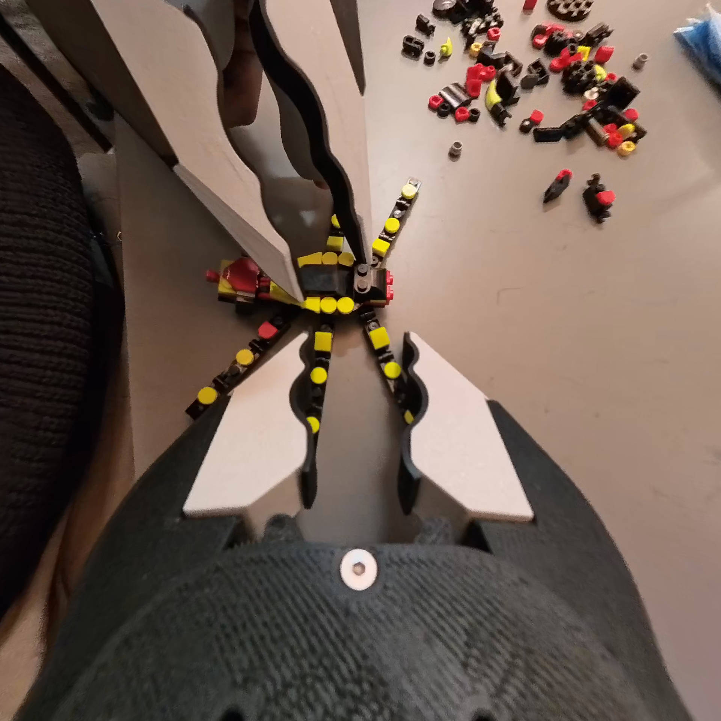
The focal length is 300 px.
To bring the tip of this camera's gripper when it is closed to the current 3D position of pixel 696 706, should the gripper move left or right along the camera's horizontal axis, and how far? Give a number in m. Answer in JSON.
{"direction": "right", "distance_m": 0.140}

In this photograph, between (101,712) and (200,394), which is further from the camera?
(200,394)

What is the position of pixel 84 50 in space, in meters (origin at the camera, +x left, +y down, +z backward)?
(0.075, -0.085, -0.083)

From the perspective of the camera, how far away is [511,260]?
0.174 meters

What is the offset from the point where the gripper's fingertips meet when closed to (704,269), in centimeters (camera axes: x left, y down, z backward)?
(-19.9, -3.8, -2.3)

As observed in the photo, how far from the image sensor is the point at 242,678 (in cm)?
3.9

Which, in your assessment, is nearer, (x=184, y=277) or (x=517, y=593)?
(x=517, y=593)

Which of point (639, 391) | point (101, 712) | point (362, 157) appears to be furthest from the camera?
point (639, 391)

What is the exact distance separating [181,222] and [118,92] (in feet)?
0.301

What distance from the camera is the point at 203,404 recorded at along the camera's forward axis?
143mm

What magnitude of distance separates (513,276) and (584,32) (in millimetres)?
208

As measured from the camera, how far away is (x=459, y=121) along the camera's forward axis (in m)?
0.197

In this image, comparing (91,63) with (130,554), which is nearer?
(130,554)

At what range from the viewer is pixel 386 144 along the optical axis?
191 millimetres

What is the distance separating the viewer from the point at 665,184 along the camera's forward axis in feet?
0.619

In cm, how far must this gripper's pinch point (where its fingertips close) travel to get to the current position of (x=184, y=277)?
10.2

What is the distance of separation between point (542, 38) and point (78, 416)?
376mm

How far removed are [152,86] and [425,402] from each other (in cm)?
12.6

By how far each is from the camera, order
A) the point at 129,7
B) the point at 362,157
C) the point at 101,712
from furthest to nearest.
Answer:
1. the point at 362,157
2. the point at 129,7
3. the point at 101,712

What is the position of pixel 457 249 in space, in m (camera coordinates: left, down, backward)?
(-0.056, -0.064, -0.175)

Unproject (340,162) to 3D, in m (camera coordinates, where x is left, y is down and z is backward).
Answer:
(0.008, -0.080, -0.122)

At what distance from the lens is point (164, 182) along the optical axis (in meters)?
0.180

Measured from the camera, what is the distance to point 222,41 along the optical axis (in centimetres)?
11.7

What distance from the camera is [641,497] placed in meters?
0.145

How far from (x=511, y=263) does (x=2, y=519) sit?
27.4cm

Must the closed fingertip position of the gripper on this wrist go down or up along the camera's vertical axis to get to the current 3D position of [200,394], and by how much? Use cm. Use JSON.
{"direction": "down", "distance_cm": 3.0}

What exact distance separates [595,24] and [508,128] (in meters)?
0.122
